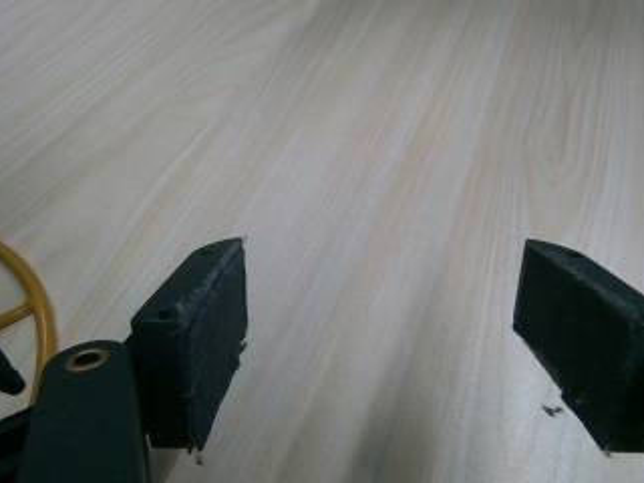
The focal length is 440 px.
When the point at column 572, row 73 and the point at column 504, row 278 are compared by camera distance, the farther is the point at column 572, row 73.
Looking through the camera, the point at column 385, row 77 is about 0.229m away.
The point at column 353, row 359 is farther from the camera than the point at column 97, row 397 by 0.082m.
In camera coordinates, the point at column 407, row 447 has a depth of 0.125m.
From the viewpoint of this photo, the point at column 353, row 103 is 0.217m away.
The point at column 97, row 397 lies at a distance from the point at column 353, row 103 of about 0.187m.
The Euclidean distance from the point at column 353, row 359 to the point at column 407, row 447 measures 0.031m.
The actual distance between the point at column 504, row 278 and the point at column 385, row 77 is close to 0.128m.
